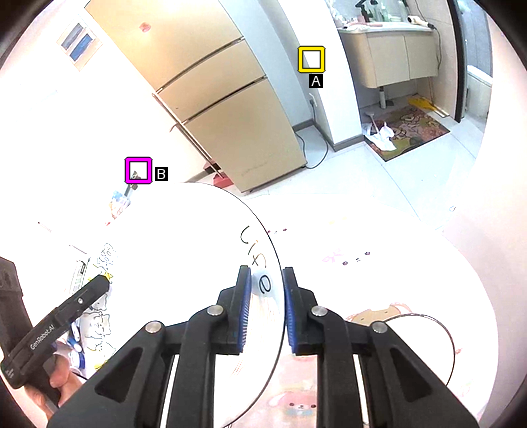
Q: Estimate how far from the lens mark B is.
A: About 165.0 cm.
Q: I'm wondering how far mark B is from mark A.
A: About 173.6 cm.
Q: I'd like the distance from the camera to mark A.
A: About 80.7 cm.
